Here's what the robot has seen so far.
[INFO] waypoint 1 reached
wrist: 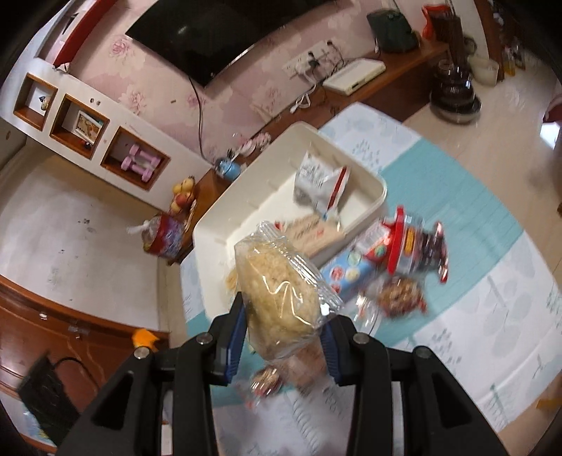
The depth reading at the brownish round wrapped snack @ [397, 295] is 21.8 cm.
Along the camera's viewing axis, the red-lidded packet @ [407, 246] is 21.3 cm out.
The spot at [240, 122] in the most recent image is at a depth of 115.4 cm.
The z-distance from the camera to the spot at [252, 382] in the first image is 28.5 cm.
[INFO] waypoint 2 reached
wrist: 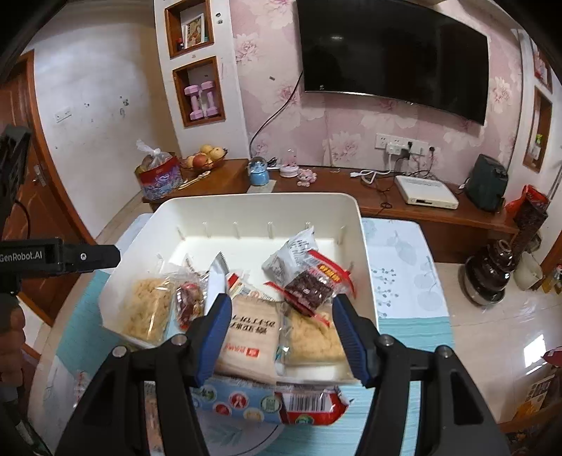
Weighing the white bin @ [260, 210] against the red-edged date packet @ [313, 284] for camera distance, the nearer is the red-edged date packet.
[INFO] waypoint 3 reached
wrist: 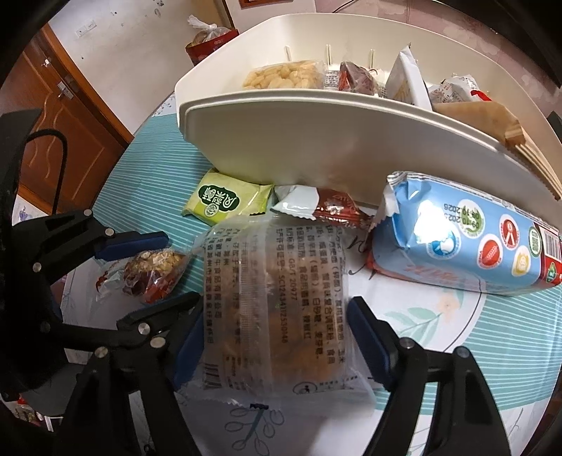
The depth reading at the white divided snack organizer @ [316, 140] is 7.0 cm.
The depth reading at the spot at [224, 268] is 10.4 cm.
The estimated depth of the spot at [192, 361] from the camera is 7.5 cm.
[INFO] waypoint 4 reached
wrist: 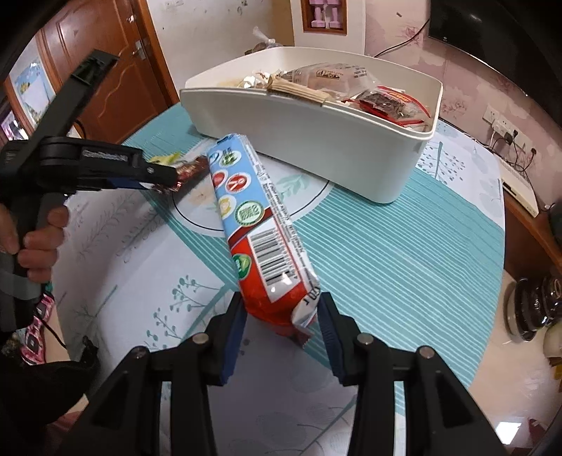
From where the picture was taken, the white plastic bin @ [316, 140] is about 16.5 cm away.
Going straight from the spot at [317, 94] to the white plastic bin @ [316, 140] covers 4.4 cm.
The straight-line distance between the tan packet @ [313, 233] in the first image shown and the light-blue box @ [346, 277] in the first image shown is 6.5 cm.
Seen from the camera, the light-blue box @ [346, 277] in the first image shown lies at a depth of 23.6 cm.
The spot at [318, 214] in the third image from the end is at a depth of 31.8 cm.
